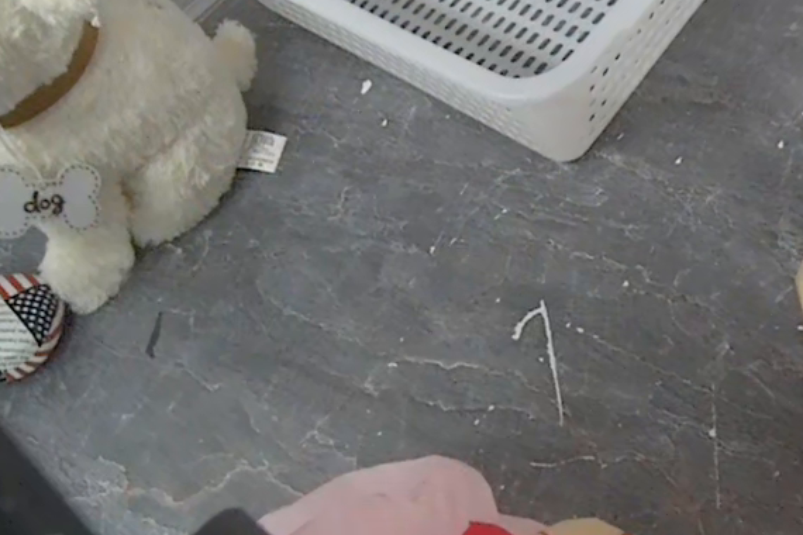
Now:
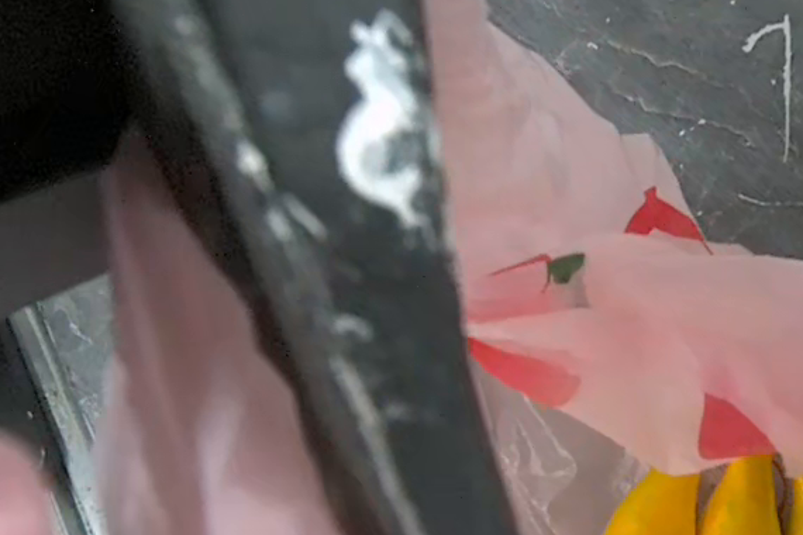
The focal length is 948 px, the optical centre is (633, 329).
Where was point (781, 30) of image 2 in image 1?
[540, 314]
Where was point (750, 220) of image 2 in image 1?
[543, 482]
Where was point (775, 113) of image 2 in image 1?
[547, 385]
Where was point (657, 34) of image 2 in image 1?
[441, 343]
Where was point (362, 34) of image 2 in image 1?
moved
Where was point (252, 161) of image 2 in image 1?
moved
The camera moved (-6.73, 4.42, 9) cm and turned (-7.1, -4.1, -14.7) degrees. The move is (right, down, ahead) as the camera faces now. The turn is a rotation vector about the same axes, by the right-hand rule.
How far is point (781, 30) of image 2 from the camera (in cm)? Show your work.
In image 1: (540, 314)
Lens distortion: small, but non-square pixels can throw off triangulation
Depth by eye ≈ 41.0 cm
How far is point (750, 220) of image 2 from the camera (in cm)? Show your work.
In image 1: (543, 482)
Lens distortion: small, but non-square pixels can throw off triangulation
Depth by eye ≈ 37.8 cm
